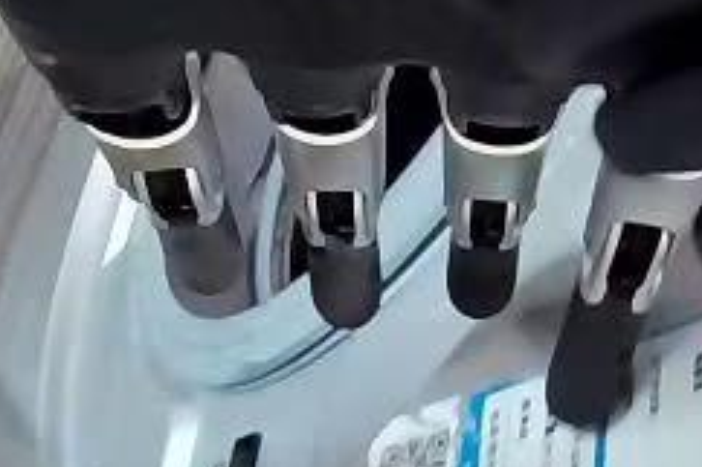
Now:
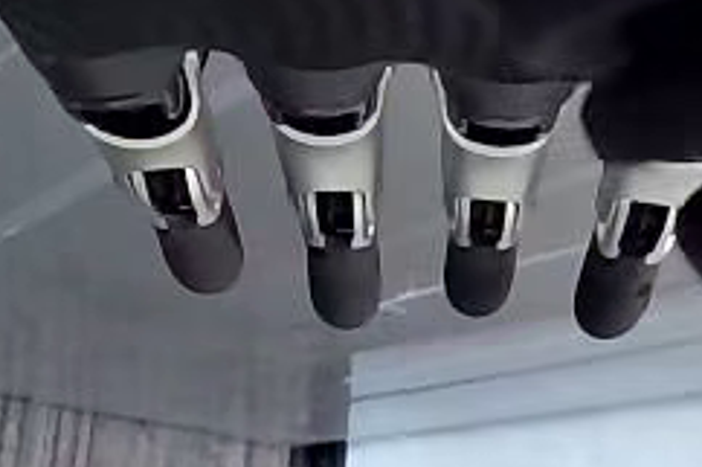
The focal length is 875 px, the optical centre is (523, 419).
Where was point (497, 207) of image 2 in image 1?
on the gripper
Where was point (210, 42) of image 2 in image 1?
on the gripper
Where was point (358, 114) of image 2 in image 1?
on the gripper
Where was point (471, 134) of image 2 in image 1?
on the gripper
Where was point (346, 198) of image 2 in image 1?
on the gripper
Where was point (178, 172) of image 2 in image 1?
on the gripper
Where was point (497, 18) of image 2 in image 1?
on the gripper
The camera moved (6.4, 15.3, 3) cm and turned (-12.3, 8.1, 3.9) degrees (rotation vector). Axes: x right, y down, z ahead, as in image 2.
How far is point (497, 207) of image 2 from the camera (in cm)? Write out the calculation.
Same point in image 1: it moves with the camera, so can't triangulate
Estimated depth ≈ 16.1 cm
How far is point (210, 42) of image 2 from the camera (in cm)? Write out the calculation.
Same point in image 1: it moves with the camera, so can't triangulate
Estimated depth ≈ 8.6 cm
